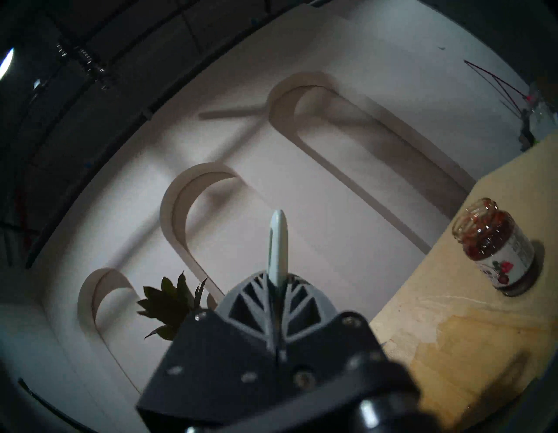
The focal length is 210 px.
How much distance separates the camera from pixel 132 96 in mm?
2540

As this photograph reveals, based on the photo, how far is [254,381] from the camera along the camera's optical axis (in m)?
0.054

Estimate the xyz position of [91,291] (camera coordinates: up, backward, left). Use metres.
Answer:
(-0.739, -1.813, 1.832)

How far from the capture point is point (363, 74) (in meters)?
1.829

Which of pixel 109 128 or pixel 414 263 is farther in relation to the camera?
pixel 109 128

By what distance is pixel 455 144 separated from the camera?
1558mm

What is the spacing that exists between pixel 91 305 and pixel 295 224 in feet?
7.219

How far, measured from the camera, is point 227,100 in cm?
194.5

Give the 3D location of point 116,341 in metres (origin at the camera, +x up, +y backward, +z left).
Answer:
(-1.189, -1.720, 1.523)

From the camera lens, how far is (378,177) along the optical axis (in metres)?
1.781

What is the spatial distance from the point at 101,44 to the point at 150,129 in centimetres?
186.7

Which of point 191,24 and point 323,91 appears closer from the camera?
point 323,91

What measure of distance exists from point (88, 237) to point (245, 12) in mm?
4035

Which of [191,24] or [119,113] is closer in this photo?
[119,113]

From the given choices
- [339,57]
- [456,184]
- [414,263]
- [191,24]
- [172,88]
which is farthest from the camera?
[191,24]

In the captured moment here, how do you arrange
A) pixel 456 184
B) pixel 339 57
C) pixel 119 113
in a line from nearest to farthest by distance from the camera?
pixel 456 184, pixel 339 57, pixel 119 113

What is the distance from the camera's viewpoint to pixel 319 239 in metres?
1.537

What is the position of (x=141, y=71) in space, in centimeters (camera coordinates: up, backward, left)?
(199.8, -250.2, 185.3)

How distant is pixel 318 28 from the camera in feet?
6.769

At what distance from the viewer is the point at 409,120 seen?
165.8cm

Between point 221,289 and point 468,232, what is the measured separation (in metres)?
1.787

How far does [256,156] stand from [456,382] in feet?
5.834

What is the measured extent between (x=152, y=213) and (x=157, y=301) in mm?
823
